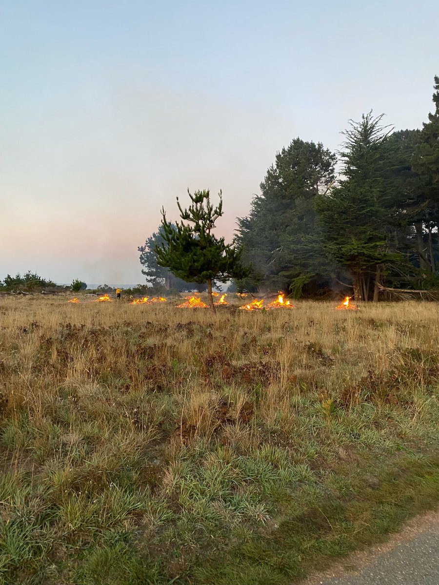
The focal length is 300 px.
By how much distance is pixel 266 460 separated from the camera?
266 centimetres

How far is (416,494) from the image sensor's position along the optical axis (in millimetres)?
2287

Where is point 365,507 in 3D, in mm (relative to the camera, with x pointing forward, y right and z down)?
(2133, 1050, 1545)

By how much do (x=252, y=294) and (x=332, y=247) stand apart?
31.7ft

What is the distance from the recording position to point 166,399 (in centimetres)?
381

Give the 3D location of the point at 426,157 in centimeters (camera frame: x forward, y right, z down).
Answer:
(2008, 1402, -916)

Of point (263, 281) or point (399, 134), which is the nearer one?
point (263, 281)

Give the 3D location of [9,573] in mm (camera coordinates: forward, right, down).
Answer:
(1573, -1114, 1492)

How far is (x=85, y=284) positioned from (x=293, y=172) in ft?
90.9

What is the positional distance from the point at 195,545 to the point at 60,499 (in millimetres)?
997

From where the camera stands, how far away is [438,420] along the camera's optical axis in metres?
3.50

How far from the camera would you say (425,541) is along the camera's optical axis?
6.15 feet

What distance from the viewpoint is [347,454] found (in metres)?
2.84

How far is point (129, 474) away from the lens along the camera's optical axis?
2354mm

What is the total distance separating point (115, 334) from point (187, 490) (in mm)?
6053

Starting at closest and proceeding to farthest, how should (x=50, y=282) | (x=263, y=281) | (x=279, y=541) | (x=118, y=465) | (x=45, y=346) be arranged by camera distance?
(x=279, y=541)
(x=118, y=465)
(x=45, y=346)
(x=263, y=281)
(x=50, y=282)

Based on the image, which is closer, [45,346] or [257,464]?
[257,464]

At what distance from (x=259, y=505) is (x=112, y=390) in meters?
2.57

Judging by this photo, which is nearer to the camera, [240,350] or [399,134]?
[240,350]

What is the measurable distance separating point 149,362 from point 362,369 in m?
3.69

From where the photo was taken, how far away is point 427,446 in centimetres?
301

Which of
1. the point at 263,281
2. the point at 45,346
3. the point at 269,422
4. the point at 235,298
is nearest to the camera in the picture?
the point at 269,422

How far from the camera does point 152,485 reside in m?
2.31
